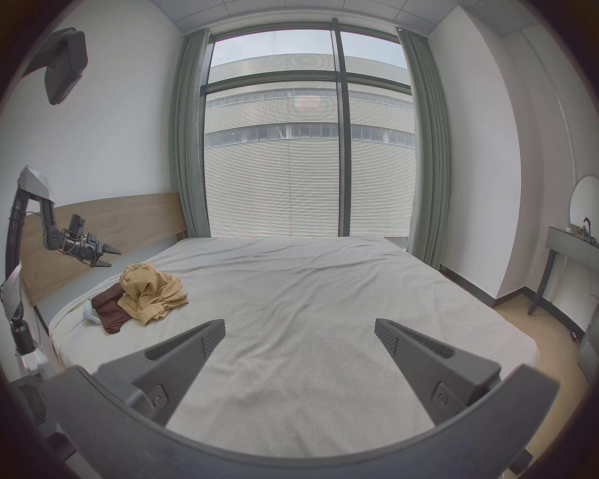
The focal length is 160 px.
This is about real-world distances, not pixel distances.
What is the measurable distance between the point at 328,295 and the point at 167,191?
1.734 meters

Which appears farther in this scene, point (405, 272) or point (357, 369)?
point (405, 272)

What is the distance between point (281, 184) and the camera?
1508mm

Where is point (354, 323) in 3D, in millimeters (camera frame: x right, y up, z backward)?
(171, -257, -452)

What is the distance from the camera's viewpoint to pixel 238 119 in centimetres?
133.1

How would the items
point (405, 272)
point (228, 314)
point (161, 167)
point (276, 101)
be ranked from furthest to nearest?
point (276, 101), point (161, 167), point (405, 272), point (228, 314)

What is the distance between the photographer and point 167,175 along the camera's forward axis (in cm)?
126.8

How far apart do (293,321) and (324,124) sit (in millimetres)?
1658

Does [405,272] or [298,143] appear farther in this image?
[298,143]

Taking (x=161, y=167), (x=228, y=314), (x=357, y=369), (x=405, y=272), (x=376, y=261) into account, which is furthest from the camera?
(x=161, y=167)

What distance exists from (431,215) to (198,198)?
2295mm

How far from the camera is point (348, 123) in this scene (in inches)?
48.61

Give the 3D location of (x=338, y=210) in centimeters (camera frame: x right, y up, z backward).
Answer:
(39.6, 29.7, -157.5)

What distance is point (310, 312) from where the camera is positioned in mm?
522

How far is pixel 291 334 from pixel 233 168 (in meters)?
1.554

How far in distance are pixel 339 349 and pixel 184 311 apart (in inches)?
21.78

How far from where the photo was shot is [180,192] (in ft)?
4.415

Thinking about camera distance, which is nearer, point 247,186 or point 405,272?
point 405,272

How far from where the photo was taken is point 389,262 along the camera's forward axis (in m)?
0.896

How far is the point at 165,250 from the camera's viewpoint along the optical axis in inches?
43.37

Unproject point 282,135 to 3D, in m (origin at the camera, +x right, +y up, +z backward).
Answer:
(-0.159, 1.001, -1.386)

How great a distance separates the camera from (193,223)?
145.2cm

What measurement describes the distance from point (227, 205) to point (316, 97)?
141.8 centimetres
